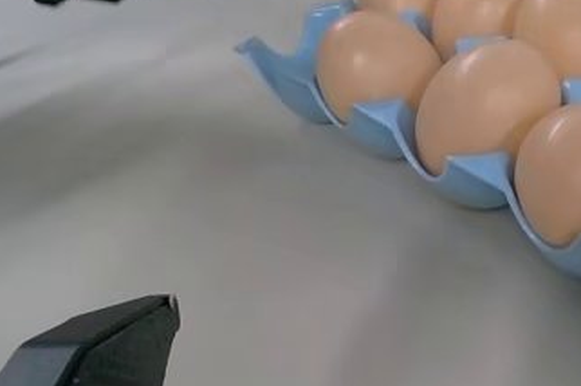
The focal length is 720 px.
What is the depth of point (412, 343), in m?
0.197
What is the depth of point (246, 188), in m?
0.266
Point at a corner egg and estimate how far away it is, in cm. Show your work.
Pixel: (488, 98)
Endpoints: (415, 119), (559, 85)
Apparent span = √((559 − 415)² + (119 − 85)²) = 148 px
Physical span ≈ 4.3 cm
Depth = focal length × physical span / apparent span = 720 × 4.3 / 148 = 20.9 cm
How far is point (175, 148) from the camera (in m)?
0.294
